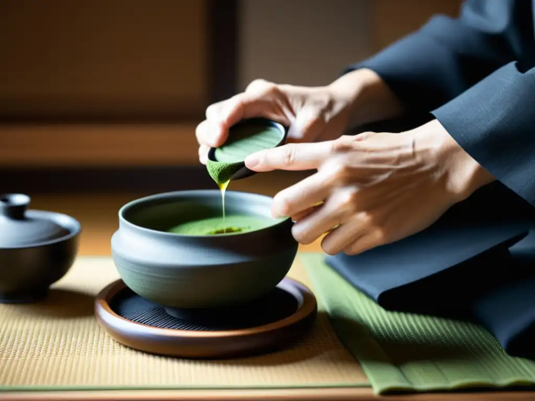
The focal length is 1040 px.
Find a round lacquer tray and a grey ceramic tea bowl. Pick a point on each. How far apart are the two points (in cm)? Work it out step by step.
Round lacquer tray: pixel (207, 324), depth ~ 75.7 cm
Grey ceramic tea bowl: pixel (199, 254), depth ~ 72.2 cm
Gap across the image ~ 5.3 cm
Depth gap = 75.7 - 72.2 = 3.5 cm
Straight-line distance = sqrt(gap across the image**2 + depth gap**2) = sqrt(5.3**2 + 3.5**2) = 6.4 cm
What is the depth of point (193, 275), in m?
0.72
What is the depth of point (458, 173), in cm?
76.1
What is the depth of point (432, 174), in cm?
75.8
